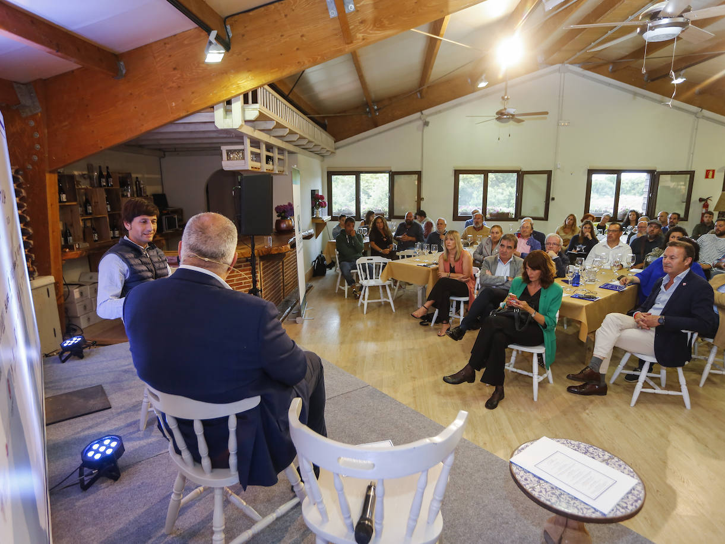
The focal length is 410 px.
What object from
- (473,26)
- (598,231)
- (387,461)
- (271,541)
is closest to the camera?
(387,461)

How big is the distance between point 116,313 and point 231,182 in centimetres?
764

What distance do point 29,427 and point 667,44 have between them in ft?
32.3

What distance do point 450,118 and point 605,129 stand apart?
366cm

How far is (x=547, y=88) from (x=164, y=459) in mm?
10728

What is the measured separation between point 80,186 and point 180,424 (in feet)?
17.7

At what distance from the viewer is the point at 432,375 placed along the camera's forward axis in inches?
153

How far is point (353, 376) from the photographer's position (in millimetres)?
3806

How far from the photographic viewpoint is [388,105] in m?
10.1

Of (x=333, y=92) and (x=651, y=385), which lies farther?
(x=333, y=92)

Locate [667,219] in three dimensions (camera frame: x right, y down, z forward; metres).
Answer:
(6.21, -1.07, 8.27)

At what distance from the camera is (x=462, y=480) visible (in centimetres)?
243

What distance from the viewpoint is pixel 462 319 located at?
486cm

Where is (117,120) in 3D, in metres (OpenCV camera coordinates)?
(-2.25, -1.39, 3.71)

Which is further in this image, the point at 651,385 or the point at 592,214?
the point at 592,214

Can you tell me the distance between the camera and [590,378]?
3.56m

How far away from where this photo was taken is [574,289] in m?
4.08

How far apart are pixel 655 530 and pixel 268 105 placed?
16.4 feet

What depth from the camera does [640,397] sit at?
347 centimetres

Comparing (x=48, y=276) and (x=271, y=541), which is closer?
(x=271, y=541)

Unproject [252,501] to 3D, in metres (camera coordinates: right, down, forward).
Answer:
(-0.62, 1.28, 2.26)

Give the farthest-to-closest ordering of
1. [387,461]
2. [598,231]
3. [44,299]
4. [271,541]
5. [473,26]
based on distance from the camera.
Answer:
[598,231] → [473,26] → [44,299] → [271,541] → [387,461]

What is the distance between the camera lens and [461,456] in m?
2.66
